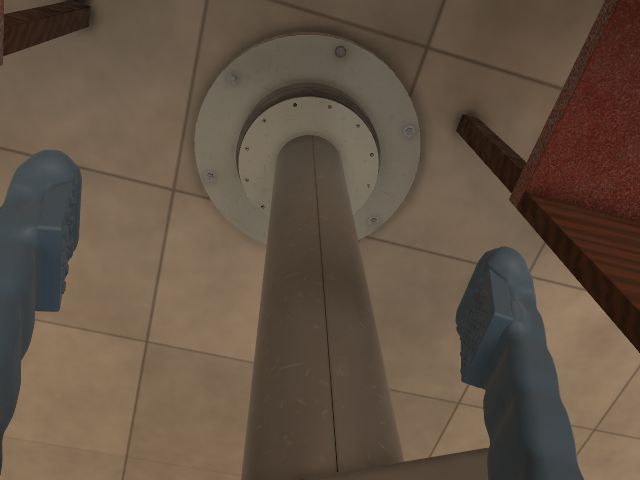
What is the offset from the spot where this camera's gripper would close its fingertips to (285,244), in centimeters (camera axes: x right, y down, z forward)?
(-3.7, 0.5, 58.5)

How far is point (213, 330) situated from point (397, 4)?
1001 mm

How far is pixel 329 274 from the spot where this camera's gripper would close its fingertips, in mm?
497

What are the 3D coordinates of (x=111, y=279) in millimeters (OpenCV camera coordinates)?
(-575, 109, 1497)

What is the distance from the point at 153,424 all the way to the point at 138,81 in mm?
1092

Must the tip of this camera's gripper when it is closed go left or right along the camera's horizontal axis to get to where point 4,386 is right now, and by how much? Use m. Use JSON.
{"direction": "left", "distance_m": 0.044}

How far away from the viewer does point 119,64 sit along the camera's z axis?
4.048 feet

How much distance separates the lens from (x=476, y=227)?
4.793ft

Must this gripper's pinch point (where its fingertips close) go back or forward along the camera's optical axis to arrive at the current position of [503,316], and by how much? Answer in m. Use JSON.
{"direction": "back", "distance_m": 0.032}

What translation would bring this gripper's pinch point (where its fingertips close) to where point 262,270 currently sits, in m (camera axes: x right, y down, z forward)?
(-0.147, 0.083, 1.324)

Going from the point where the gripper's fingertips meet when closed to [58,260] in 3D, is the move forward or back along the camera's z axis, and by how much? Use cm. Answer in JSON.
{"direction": "back", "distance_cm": 4.4}

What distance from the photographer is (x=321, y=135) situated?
1184 mm

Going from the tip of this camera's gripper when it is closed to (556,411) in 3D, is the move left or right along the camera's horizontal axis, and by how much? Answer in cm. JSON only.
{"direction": "right", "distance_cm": 6.2}

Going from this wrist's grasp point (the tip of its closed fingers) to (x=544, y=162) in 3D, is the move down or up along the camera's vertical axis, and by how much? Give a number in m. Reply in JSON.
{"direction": "up", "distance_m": 0.130}

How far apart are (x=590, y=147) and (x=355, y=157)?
486 mm

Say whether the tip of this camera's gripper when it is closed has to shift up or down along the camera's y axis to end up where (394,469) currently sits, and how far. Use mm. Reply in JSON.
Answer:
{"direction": "down", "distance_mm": 154}

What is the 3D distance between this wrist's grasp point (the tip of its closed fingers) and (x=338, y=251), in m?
0.56

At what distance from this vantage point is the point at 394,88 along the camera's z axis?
123.5 centimetres

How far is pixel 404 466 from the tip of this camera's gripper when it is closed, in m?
0.25

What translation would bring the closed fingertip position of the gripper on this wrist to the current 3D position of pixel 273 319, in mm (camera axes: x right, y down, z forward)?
(-41, 90, 442)
